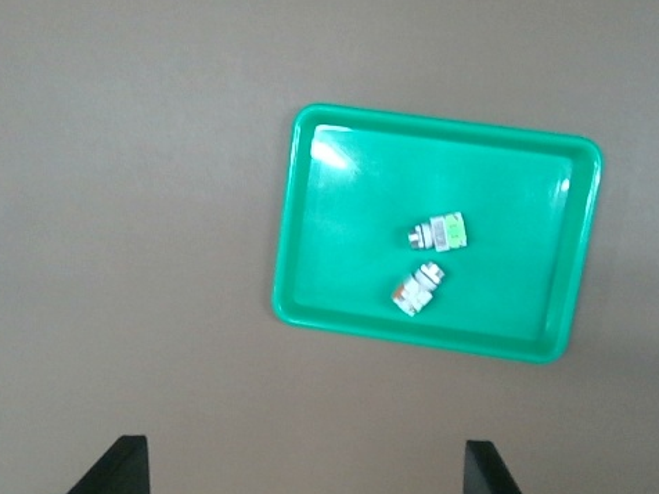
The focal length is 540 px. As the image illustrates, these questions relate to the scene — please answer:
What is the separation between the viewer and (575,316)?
24.04 inches

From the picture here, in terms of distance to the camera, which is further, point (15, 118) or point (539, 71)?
point (15, 118)

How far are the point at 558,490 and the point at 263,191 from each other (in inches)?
20.00

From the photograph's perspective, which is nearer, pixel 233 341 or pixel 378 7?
pixel 378 7

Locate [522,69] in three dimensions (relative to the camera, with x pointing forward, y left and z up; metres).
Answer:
(0.590, -0.212, 0.194)

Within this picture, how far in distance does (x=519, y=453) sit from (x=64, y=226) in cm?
62.2

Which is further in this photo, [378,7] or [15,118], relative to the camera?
[15,118]

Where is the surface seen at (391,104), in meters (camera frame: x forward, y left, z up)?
(0.609, -0.069, 0.160)

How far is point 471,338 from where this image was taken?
0.613m

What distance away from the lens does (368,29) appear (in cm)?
60.4

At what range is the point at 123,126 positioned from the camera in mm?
644

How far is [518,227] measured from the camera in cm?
60.7

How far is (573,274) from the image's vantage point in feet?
1.906

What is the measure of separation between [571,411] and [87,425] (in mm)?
606

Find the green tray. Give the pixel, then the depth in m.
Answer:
(344, 258), 0.633 m

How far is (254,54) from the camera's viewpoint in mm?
620

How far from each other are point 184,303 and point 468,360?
35.0cm

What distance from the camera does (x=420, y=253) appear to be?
0.622 metres
